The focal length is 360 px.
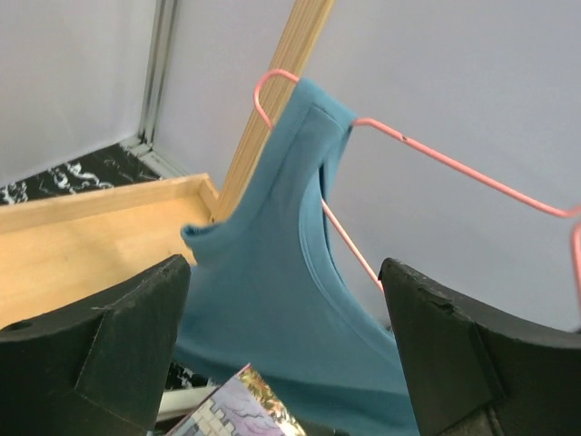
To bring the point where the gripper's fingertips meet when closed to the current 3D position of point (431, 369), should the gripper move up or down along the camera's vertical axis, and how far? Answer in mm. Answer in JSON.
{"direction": "down", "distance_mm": 24}

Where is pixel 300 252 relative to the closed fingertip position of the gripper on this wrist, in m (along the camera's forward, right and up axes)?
(0.124, 0.009, -0.004)

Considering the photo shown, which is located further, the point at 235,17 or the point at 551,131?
the point at 235,17

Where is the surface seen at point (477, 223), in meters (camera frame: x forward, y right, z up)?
(0.592, 0.314, -0.004)

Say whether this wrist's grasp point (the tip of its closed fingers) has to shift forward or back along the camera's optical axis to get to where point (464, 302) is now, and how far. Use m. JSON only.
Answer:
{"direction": "back", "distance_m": 0.050}

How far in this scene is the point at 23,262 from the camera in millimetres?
548

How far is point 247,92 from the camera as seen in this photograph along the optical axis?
2.222 ft

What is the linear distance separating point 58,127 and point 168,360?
0.679 meters

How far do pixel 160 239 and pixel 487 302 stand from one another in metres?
0.629

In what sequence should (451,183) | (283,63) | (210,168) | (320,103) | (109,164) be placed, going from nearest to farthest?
(320,103) → (283,63) → (451,183) → (109,164) → (210,168)

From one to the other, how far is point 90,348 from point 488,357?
0.085 m

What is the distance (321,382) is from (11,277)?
505mm

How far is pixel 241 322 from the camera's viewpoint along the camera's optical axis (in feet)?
1.111

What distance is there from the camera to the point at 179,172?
0.839 m

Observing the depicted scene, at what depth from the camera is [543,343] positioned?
6.2 cm

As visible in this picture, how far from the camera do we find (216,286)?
1.105ft

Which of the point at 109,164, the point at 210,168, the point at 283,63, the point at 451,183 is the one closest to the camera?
the point at 283,63

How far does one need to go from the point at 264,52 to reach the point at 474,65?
1.112 feet

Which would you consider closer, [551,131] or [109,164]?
[551,131]

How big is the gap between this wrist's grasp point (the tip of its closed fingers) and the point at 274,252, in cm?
14.3

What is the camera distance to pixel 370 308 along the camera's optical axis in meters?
0.801

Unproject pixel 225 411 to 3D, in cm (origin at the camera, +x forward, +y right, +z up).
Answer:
(24.5, -4.6, -13.2)

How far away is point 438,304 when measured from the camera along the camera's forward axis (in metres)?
0.099

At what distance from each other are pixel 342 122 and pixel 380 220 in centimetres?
46.7

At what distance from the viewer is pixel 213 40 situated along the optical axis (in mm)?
655

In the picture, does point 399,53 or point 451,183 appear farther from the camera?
point 451,183

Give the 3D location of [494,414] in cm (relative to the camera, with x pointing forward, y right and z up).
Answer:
(7.3, 4.2, -4.0)
